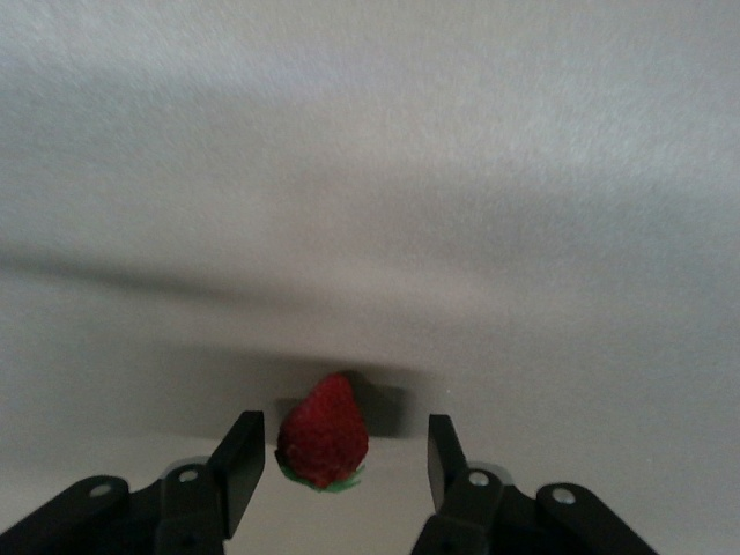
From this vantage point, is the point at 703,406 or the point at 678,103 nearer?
the point at 678,103

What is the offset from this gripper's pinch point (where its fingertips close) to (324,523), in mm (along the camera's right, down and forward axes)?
(-10, 36, 17)

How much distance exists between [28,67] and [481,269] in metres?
0.148

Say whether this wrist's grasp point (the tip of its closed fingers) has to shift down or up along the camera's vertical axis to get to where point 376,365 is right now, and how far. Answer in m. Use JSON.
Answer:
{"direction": "up", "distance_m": 0.032}

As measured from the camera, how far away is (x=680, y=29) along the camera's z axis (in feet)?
0.431

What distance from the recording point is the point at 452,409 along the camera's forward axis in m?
0.167

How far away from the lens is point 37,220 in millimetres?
139

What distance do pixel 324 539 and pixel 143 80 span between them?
180mm

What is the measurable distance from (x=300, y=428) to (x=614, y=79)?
0.476 feet

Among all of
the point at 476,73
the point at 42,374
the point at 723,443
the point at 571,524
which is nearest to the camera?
the point at 571,524

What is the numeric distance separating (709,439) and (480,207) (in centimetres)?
13.7

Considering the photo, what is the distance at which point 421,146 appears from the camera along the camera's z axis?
0.452ft

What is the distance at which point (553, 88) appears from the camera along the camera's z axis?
135 millimetres

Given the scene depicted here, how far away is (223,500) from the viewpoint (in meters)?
0.119

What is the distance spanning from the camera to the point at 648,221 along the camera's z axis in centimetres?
14.9

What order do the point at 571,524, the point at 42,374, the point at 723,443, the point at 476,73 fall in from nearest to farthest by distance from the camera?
the point at 571,524
the point at 476,73
the point at 42,374
the point at 723,443

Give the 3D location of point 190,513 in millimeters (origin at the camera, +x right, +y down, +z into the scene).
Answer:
(-38, 48, 93)

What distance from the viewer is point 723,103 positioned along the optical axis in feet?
0.454

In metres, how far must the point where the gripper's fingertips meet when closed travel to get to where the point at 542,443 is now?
0.077

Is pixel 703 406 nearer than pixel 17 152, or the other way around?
pixel 17 152

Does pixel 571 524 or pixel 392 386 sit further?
pixel 392 386

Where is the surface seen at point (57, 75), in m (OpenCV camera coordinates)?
(-0.090, -0.059, 0.127)

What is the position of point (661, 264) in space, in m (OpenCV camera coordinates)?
(0.100, -0.006, 0.154)

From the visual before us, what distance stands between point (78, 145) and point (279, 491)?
14.0 cm

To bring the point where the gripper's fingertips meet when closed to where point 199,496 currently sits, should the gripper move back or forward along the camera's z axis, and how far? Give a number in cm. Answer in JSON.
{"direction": "back", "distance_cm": 6.0}

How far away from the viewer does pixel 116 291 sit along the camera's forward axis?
147 millimetres

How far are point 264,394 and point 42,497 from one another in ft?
0.319
